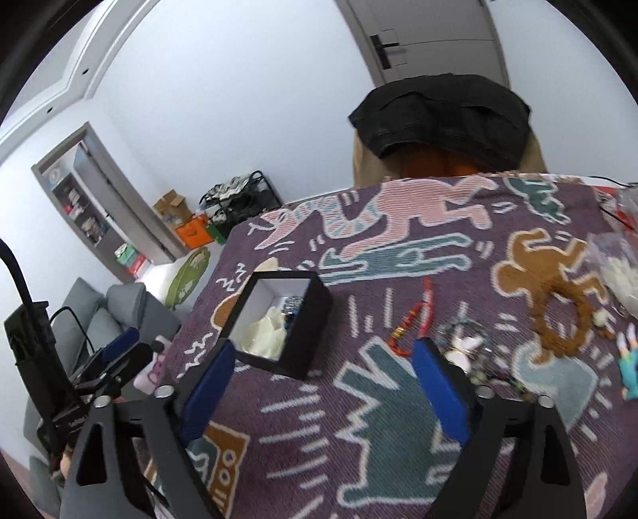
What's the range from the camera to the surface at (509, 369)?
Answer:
17.3 cm
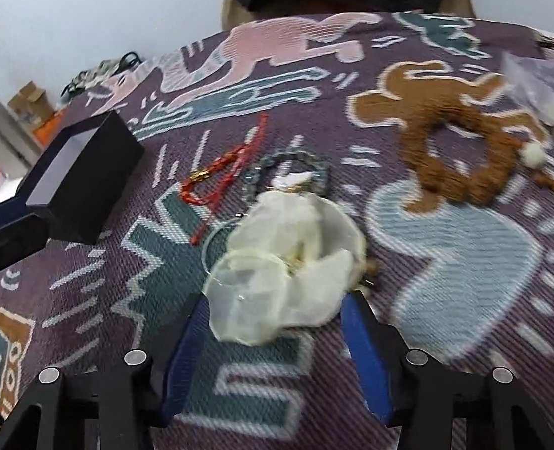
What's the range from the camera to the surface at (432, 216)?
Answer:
16.7 cm
